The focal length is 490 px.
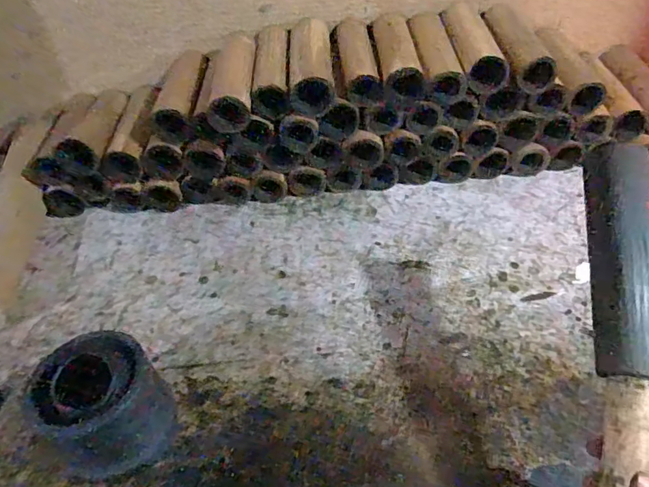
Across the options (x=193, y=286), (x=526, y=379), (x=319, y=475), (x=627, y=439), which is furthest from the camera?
(x=193, y=286)

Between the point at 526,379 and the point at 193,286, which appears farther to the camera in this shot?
the point at 193,286

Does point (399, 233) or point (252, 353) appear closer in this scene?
point (252, 353)

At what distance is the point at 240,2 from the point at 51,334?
0.51m

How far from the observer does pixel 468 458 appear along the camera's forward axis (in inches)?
18.49

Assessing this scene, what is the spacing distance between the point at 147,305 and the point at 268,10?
45.3 cm

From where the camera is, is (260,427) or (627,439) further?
(260,427)

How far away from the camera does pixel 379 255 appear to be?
2.160 ft

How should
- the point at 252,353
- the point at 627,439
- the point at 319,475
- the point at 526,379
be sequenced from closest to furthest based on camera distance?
the point at 627,439, the point at 319,475, the point at 526,379, the point at 252,353

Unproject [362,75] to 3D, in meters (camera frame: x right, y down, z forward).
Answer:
(0.049, -0.216, 0.626)

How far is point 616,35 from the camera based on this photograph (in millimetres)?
738

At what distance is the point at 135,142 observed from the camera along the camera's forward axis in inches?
26.91

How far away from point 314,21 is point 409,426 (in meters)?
0.56

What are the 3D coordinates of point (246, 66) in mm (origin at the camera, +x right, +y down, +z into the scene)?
(-105, -239, 666)

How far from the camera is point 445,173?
737 millimetres

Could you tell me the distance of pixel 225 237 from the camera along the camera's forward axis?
707 mm

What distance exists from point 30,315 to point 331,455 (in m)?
0.42

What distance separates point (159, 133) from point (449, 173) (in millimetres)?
420

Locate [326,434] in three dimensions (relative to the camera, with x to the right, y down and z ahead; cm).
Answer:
(0.3, 19.0, 49.9)

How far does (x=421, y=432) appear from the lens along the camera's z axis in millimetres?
491

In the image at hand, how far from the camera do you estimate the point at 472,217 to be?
68.5 cm

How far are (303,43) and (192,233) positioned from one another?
31.1 centimetres

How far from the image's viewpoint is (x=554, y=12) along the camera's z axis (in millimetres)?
737
